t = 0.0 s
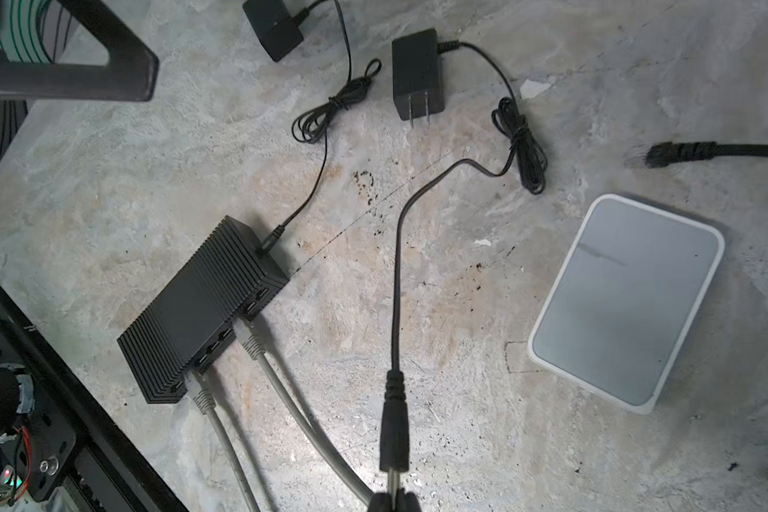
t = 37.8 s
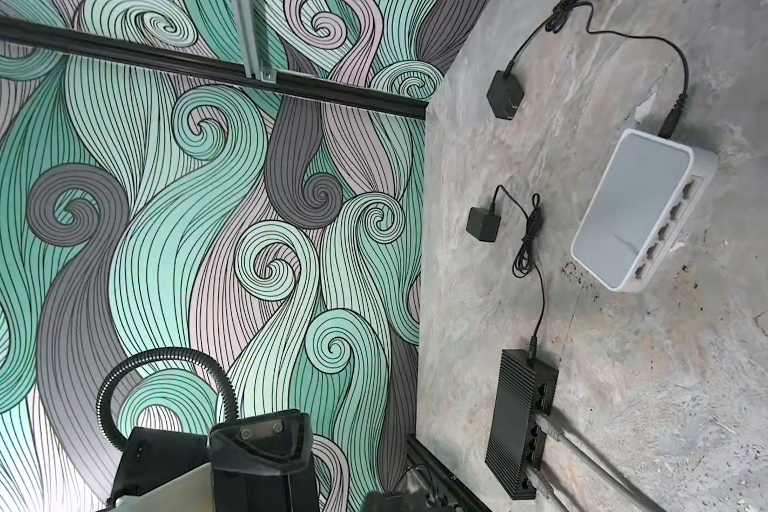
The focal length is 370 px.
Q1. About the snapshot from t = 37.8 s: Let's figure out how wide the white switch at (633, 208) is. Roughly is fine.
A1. Roughly 3 inches.

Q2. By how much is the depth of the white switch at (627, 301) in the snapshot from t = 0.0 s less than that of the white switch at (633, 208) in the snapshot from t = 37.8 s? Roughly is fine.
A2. 3 inches.

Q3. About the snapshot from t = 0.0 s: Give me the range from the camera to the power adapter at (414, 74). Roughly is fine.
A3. Roughly 11 inches.

